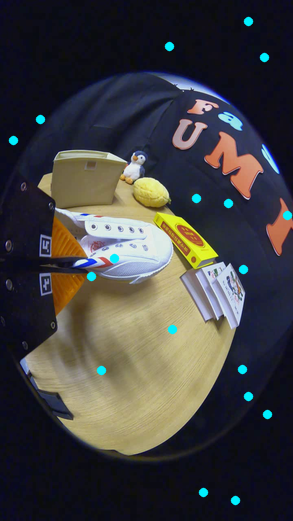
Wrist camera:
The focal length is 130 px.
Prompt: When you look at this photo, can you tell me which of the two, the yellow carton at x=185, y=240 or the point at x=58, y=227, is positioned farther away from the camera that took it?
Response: the yellow carton at x=185, y=240

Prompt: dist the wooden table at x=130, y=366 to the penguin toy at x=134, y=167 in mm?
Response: 845 millimeters

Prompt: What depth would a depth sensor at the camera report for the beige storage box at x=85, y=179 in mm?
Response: 286 millimeters

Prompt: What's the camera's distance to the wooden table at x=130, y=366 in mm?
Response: 175 millimeters

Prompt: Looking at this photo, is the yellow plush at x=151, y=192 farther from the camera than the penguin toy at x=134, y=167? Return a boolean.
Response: false

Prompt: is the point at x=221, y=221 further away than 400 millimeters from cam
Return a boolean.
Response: true

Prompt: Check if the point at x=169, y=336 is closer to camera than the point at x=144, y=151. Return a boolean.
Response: true

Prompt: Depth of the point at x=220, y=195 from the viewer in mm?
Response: 482 millimeters

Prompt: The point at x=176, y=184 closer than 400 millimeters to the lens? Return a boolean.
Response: false

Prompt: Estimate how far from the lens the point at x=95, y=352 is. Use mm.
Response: 163 millimeters

